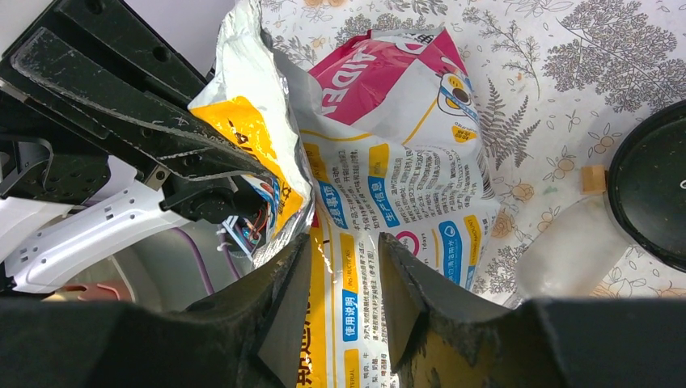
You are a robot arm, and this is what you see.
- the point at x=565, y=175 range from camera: 32.4 cm
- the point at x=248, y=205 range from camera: 47.6 cm
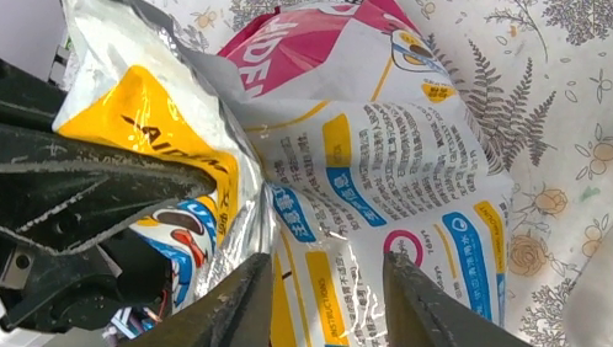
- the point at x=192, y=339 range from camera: 8.4 cm
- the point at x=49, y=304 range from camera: 38.6 cm
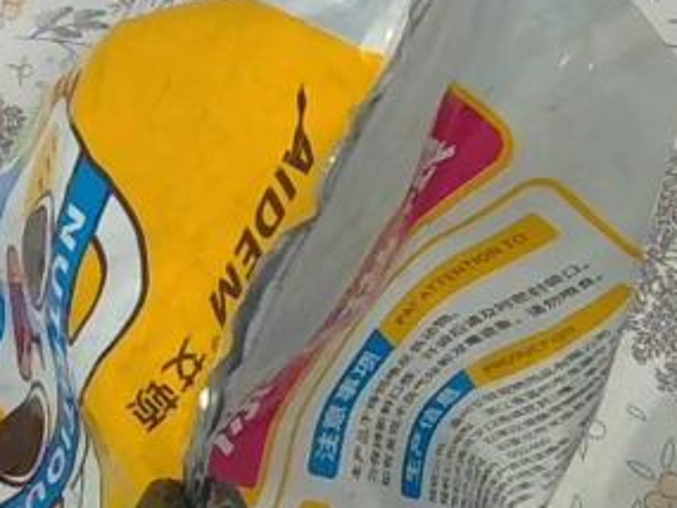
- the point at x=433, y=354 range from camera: 22.1 cm
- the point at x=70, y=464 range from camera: 21.0 cm
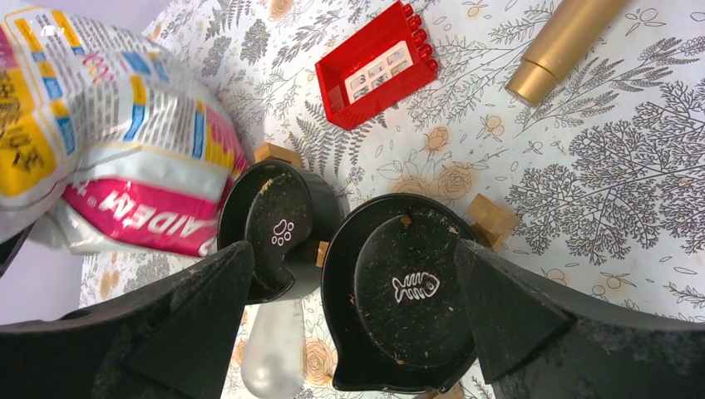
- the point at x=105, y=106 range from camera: 30.3 cm
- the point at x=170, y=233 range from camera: 35.0 cm
